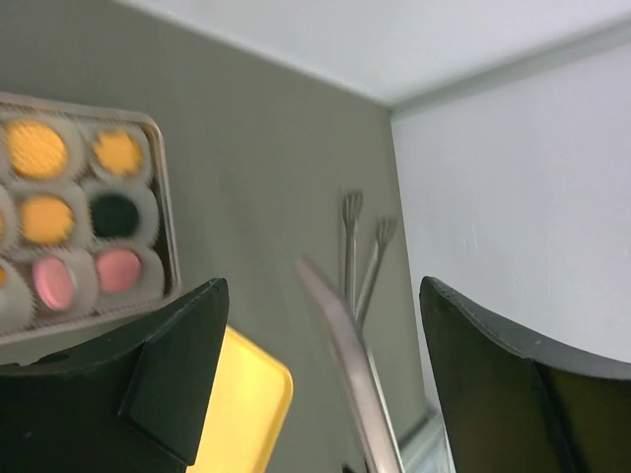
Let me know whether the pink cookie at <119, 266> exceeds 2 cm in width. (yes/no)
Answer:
yes
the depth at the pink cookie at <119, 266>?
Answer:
It's roughly 14.4 in from the lens.
